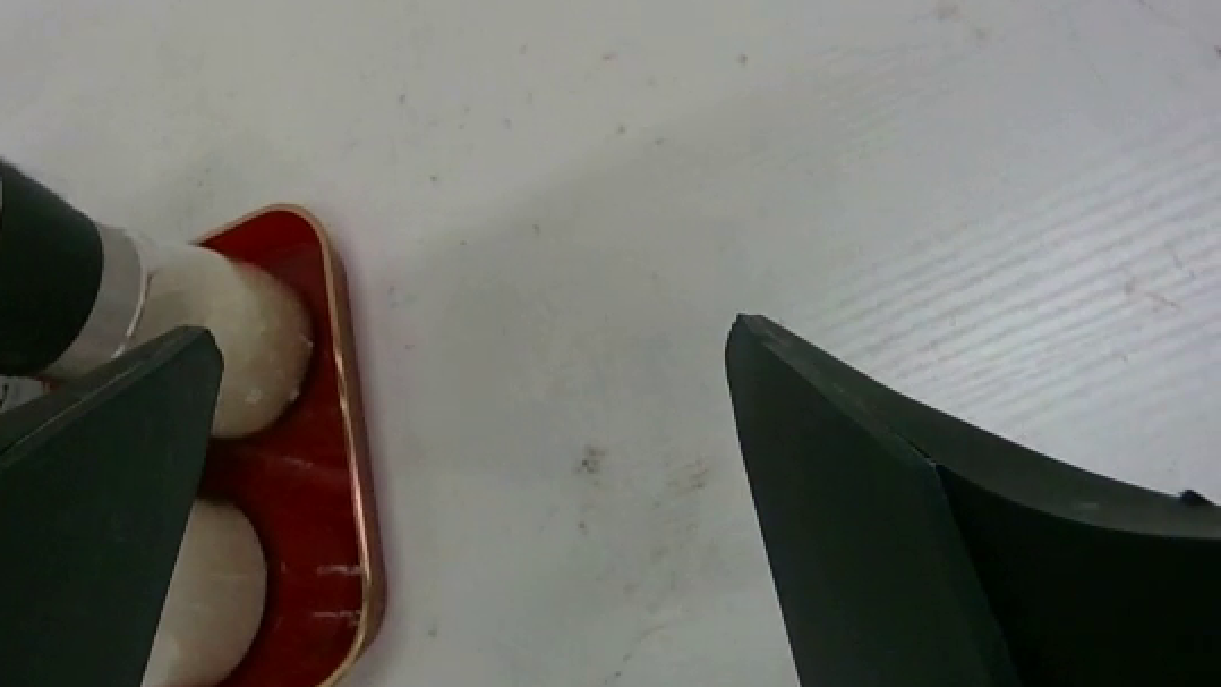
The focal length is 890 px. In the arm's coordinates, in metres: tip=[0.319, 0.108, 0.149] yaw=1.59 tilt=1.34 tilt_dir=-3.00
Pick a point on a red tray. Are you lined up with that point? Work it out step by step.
Red tray: pixel (297, 477)
Where the gripper would land if lowered straight down: (696, 465)
Error right in the image ≈ -0.139 m
Error up in the image ≈ 0.008 m
Image right, in the arm's axes = (cos(yaw), sin(yaw)) = (cos(1.59), sin(1.59)) = (-0.019, 1.000)
Image up, in the arm's axes = (-sin(yaw), cos(yaw)) = (-1.000, -0.019)
Move = error right × image right + error up × image up = -0.139 × (-0.019, 1.000) + 0.008 × (-1.000, -0.019) = (-0.005, -0.139) m
Target = tip + move = (0.319, 0.108) + (-0.005, -0.139) = (0.314, -0.031) m
Distance to move = √((-0.005)² + (-0.139)²) = 0.139 m
Lined up (within 0.02 m)? 0.139 ≥ 0.02, so no
